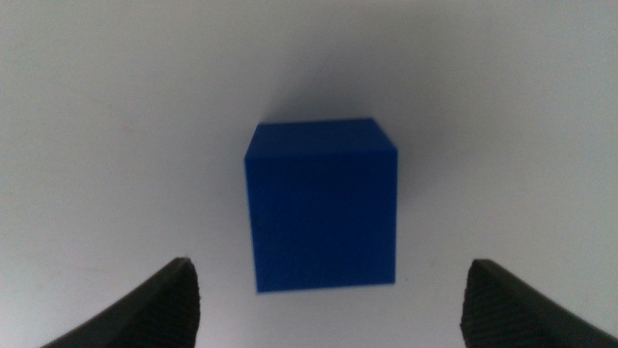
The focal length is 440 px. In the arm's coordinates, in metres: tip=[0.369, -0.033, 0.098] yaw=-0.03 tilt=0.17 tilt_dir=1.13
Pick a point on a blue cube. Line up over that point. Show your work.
Blue cube: at (321, 164)
Spot straight below the gripper: (320, 254)
Error right in the image ≈ 0.000 m
Error up in the image ≈ 0.031 m
Image right, in the arm's axes = (cos(yaw), sin(yaw)) = (cos(-0.03), sin(-0.03)) = (1.000, -0.030)
Image up, in the arm's axes = (-sin(yaw), cos(yaw)) = (0.030, 1.000)
Move = error right × image right + error up × image up = 0.000 × (1.000, -0.030) + 0.031 × (0.030, 1.000) = (0.001, 0.031) m
New position = tip + move = (0.369, -0.033) + (0.001, 0.031) = (0.370, -0.002) m
Length of the move = √(0.001² + 0.031²) = 0.031 m
Lined up before moving (within 0.02 m)? 0.031 ≥ 0.02, so no
